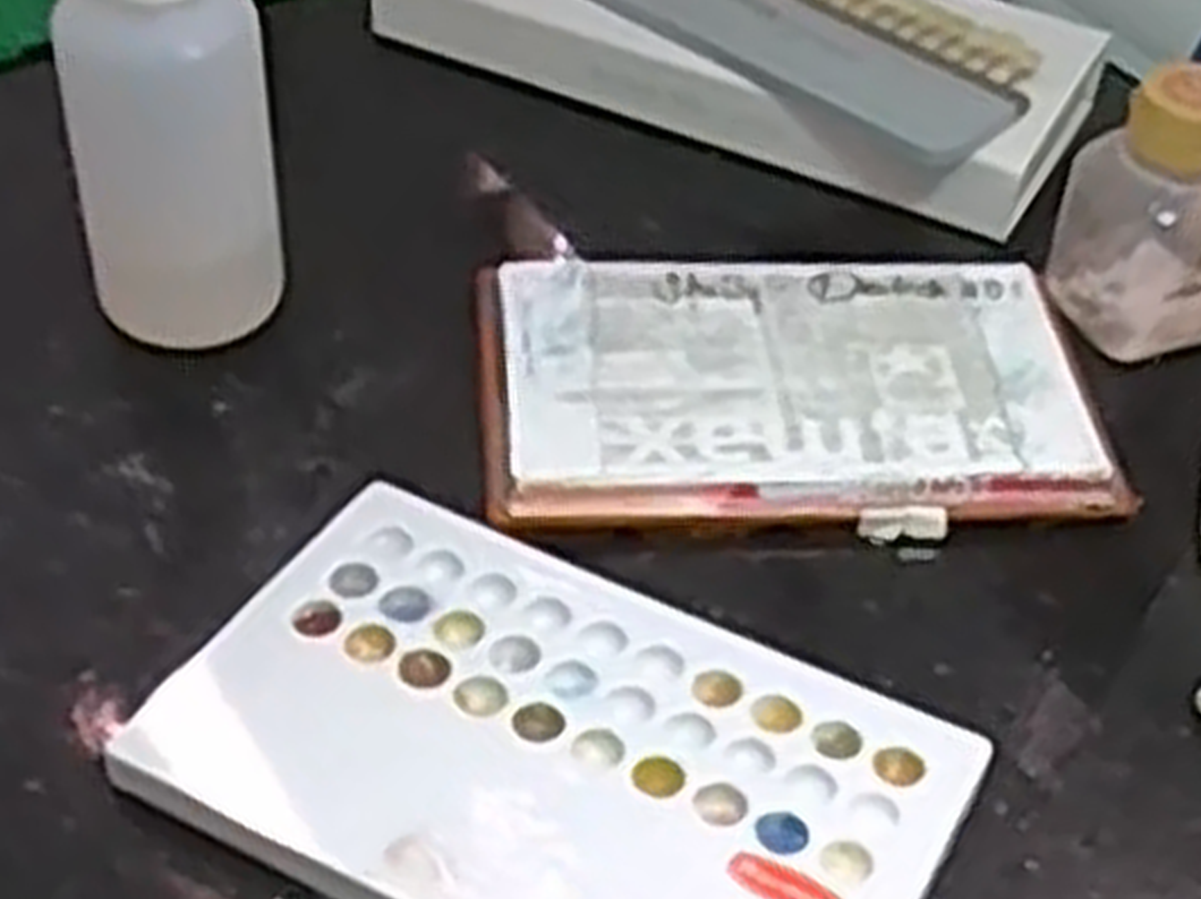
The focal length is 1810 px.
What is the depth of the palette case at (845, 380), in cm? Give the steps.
Edges: (479, 404), (1096, 409)
Real size ≈ 15.6 cm
Size in pixels = √((1096 - 479)² + (409 - 404)²) = 617 px
Distance from the camera = focal length · real size / size in pixels = 1810 · 15.6 / 617 = 45.8 cm
